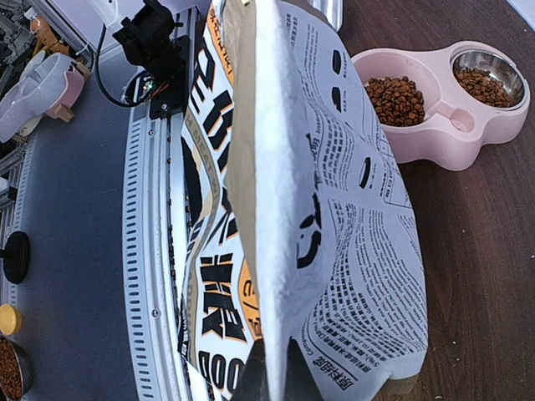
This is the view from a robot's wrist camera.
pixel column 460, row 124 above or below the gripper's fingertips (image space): Above.
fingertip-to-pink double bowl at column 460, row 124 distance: 323 millimetres.
